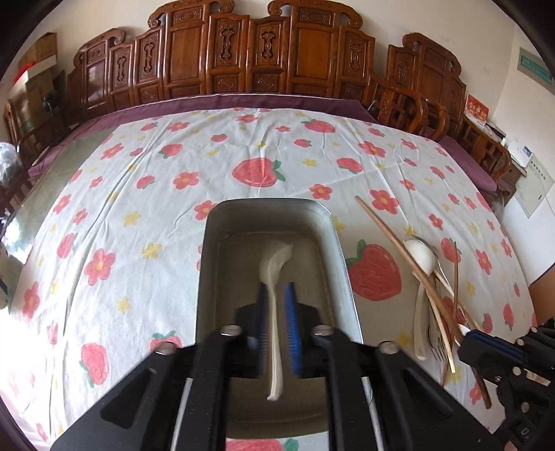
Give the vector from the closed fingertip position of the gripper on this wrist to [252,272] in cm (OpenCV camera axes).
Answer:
(-2.6, 0.3, 9.1)

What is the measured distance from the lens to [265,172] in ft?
1.076

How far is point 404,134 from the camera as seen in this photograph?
529mm

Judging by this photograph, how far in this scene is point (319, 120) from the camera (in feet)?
1.596

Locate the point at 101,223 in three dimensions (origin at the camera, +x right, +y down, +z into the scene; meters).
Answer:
(-0.269, -0.020, 0.246)

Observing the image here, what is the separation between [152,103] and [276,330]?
1.302m

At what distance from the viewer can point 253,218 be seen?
9.02 inches

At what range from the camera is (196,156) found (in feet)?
1.149

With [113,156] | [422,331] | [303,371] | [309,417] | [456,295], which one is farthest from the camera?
[113,156]

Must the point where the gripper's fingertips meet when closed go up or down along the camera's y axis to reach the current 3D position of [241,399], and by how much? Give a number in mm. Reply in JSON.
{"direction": "down", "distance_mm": 108}

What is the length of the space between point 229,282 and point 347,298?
117mm

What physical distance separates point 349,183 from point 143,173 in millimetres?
361

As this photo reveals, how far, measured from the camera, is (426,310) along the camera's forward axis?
204 millimetres

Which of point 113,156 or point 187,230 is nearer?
point 187,230

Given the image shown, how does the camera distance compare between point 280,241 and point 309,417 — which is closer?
point 309,417

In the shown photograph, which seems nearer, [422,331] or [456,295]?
[422,331]

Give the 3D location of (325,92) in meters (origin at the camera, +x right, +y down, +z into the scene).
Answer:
(0.268, -0.795, 0.969)

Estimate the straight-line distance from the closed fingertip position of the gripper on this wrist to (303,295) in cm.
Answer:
8.9

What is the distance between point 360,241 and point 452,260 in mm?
175

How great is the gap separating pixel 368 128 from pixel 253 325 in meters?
0.589

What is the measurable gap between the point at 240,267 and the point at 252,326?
0.141 meters

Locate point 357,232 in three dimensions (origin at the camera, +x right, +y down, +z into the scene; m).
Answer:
(0.106, -0.005, 0.269)

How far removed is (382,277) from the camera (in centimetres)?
23.1

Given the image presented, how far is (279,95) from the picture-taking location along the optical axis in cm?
91.2

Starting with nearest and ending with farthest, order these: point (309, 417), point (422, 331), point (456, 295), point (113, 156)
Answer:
1. point (309, 417)
2. point (422, 331)
3. point (456, 295)
4. point (113, 156)

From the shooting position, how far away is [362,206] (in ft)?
0.982

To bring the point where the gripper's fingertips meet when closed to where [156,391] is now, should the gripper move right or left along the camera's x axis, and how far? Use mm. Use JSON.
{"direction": "left", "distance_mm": 36}
